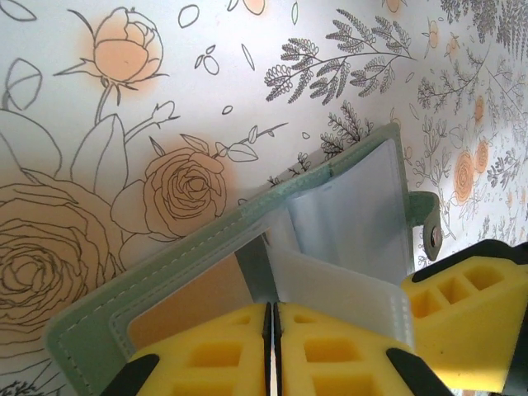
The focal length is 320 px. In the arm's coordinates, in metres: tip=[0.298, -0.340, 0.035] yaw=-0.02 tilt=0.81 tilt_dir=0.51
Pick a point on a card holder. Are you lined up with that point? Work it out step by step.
Card holder: at (165, 276)
Spot straight below the gripper: (250, 305)
Error right in the image ≈ -0.027 m
Error up in the image ≈ 0.015 m
Image right, in the arm's axes = (cos(yaw), sin(yaw)) = (cos(-0.02), sin(-0.02)) = (1.000, -0.020)
Image up, in the arm's axes = (-sin(yaw), cos(yaw)) = (0.020, 1.000)
Move = error right * image right + error up * image up = -0.027 * (1.000, -0.020) + 0.015 * (0.020, 1.000) = (-0.027, 0.016) m
Goal = tip + move = (0.298, -0.340) + (-0.027, 0.016) = (0.271, -0.324) m
Length of the move = sqrt((-0.027)^2 + 0.016^2) = 0.031 m
Lined up (within 0.02 m)? 0.031 >= 0.02, so no
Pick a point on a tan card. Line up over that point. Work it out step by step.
Tan card: at (194, 301)
Spot straight below the gripper: (250, 305)
Error right in the image ≈ -0.019 m
Error up in the image ≈ 0.007 m
Image right, in the arm's axes = (cos(yaw), sin(yaw)) = (cos(-0.02), sin(-0.02)) = (1.000, -0.020)
Image up, in the arm's axes = (-sin(yaw), cos(yaw)) = (0.020, 1.000)
Move = error right * image right + error up * image up = -0.019 * (1.000, -0.020) + 0.007 * (0.020, 1.000) = (-0.019, 0.007) m
Goal = tip + move = (0.298, -0.340) + (-0.019, 0.007) = (0.279, -0.333) m
Length of the move = sqrt((-0.019)^2 + 0.007^2) = 0.02025 m
Already lined up (within 0.02 m)? 0.02025 >= 0.02, so no
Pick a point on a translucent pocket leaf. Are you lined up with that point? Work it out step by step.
Translucent pocket leaf: at (346, 288)
Spot straight below the gripper: (250, 305)
Error right in the image ≈ 0.013 m
Error up in the image ≈ 0.009 m
Image right, in the arm's axes = (cos(yaw), sin(yaw)) = (cos(-0.02), sin(-0.02)) = (1.000, -0.020)
Image up, in the arm's axes = (-sin(yaw), cos(yaw)) = (0.020, 1.000)
Move = error right * image right + error up * image up = 0.013 * (1.000, -0.020) + 0.009 * (0.020, 1.000) = (0.013, 0.009) m
Goal = tip + move = (0.298, -0.340) + (0.013, 0.009) = (0.311, -0.331) m
Length of the move = sqrt(0.013^2 + 0.009^2) = 0.016 m
Lined up (within 0.02 m)? 0.016 < 0.02, so yes
